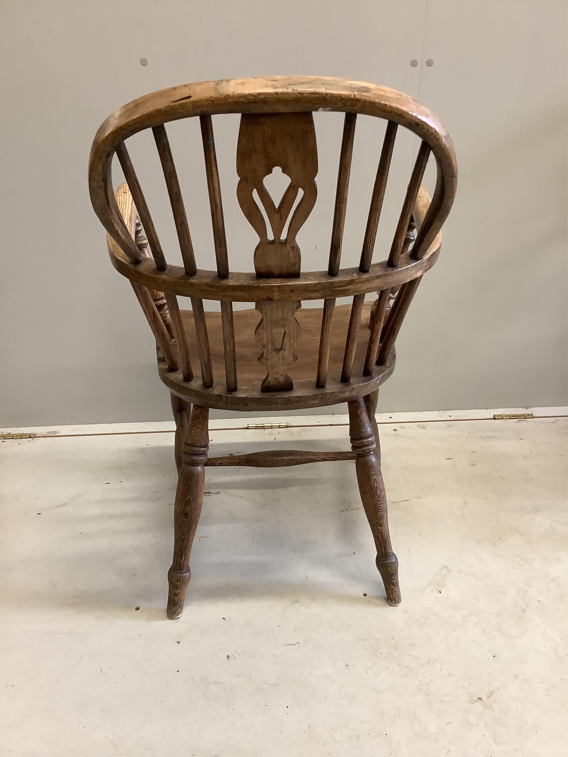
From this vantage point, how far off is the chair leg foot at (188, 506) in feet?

The distance from the camera to the chair leg foot at (188, 506) comes out to 5.1 ft.

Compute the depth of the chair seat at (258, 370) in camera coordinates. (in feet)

The scene depth at the chair seat at (258, 370) is 5.0 ft.

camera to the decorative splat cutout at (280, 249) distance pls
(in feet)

The decorative splat cutout at (280, 249) appears at a camera distance of 4.0 ft.

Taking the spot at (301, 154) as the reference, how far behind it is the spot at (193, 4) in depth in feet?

The spot at (193, 4) sits deeper in the scene than the spot at (301, 154), by 1.8 ft.

